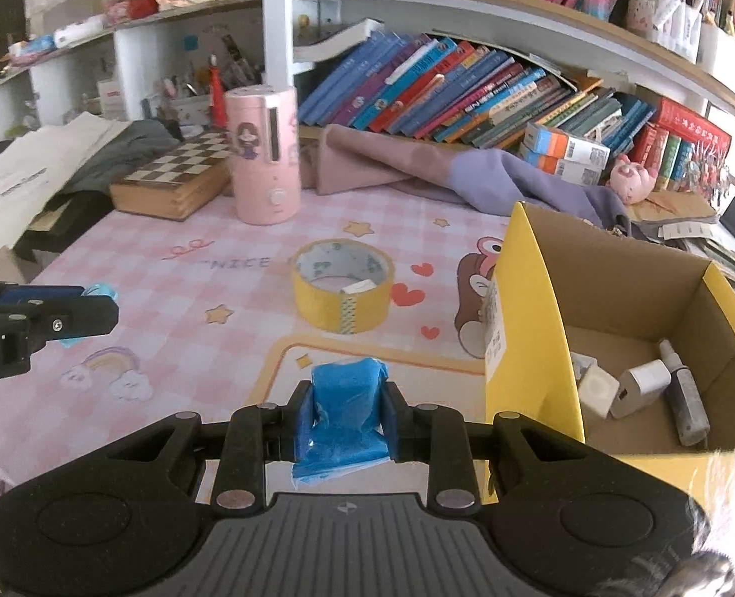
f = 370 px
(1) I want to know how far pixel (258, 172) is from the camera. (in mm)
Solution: about 402 mm
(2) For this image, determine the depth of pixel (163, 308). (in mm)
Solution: about 330 mm
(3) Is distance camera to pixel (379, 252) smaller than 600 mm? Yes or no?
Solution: yes
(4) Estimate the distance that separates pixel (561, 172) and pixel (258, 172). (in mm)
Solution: about 484 mm
